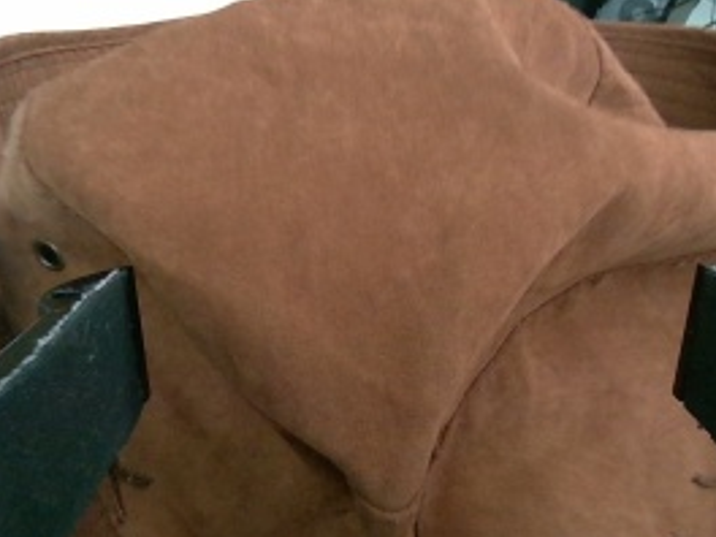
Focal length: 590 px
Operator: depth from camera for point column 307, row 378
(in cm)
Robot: The depth is 7.8 cm.
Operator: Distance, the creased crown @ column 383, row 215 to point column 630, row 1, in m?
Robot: About 1.544 m.
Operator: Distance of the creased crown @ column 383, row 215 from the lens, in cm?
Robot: 8.5 cm.
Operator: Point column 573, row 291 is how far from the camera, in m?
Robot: The camera is 0.129 m from point column 573, row 291.
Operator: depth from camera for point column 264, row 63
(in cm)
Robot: 9.9 cm from the camera.
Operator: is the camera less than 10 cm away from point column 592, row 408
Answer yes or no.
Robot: No.
